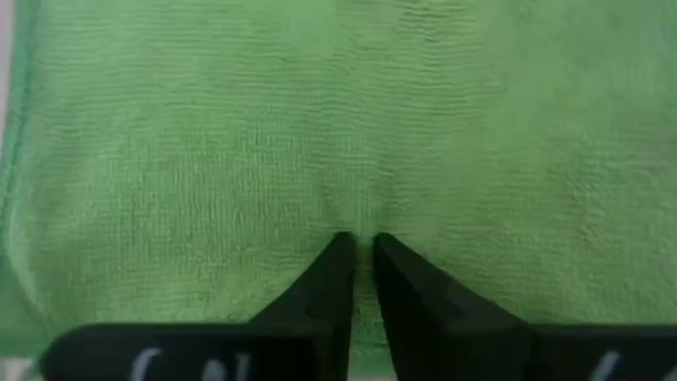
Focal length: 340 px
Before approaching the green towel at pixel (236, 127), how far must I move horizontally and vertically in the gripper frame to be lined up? left 4.1 cm; up 3.8 cm
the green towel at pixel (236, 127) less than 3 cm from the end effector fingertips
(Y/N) N
